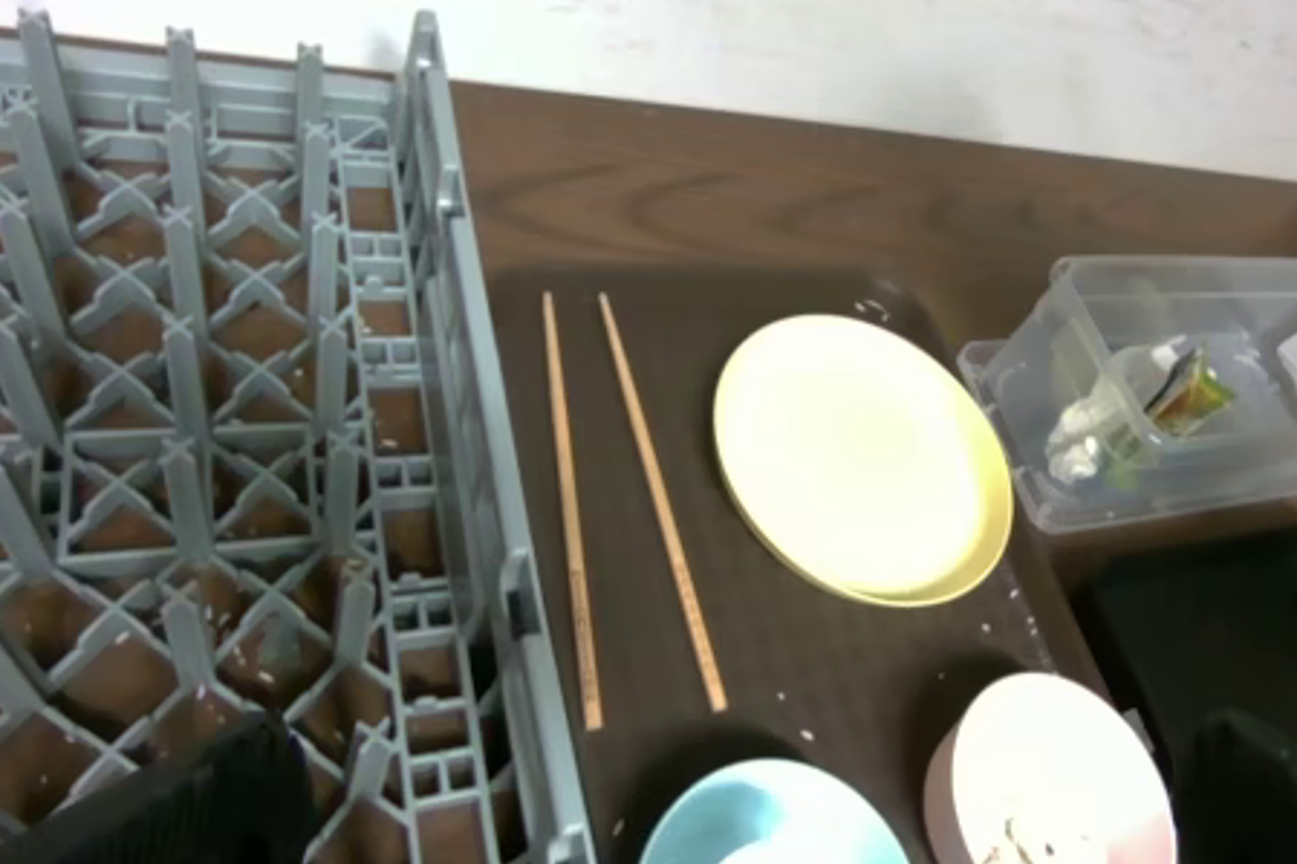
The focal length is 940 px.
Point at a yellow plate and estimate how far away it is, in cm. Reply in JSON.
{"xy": [862, 460], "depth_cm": 54.0}
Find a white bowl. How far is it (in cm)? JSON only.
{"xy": [1044, 746], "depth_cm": 46.0}
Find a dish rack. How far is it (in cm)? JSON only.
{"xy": [163, 507], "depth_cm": 37.8}
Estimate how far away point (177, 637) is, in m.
0.304
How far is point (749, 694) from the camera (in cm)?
44.0
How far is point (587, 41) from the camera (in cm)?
59.3
